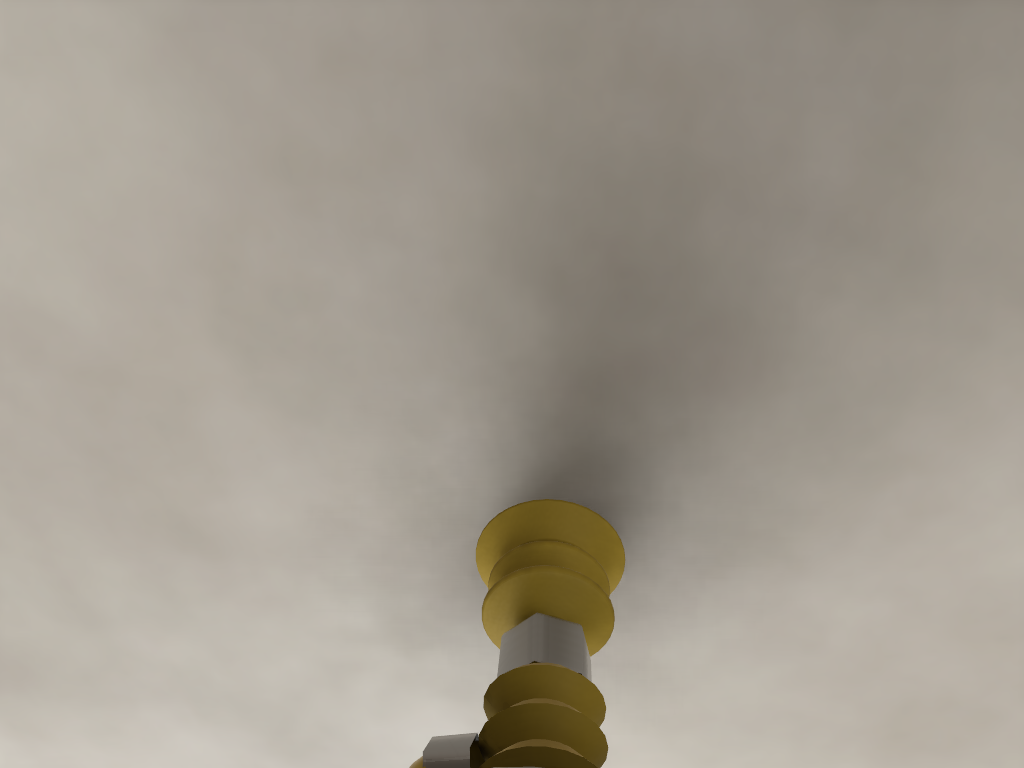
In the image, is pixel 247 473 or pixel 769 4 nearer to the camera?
pixel 769 4

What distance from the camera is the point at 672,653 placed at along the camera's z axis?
12.6cm

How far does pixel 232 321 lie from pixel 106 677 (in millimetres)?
88

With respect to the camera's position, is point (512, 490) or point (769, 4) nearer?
point (769, 4)

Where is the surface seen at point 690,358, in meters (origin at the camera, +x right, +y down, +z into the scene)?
(0.025, -0.004, 0.099)

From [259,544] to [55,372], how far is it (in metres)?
0.042

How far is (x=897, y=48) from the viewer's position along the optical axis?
0.079 metres

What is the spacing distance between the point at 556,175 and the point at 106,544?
100 mm

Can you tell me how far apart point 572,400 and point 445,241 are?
0.097 ft

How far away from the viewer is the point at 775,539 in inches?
4.42

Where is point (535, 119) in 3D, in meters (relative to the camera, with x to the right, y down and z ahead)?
(0.003, -0.032, 0.086)

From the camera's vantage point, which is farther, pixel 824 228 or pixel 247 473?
pixel 247 473

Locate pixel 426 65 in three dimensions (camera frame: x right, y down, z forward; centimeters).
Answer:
(-1.0, -3.8, 8.4)

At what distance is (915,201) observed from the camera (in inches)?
3.42

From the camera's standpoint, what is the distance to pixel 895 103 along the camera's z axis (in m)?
0.082

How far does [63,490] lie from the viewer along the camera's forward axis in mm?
118

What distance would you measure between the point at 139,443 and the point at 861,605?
12.1cm

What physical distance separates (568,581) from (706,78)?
6.8cm

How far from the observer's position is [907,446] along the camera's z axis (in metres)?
0.103

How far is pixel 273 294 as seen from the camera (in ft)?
0.325

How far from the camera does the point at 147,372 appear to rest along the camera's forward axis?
10.6 centimetres
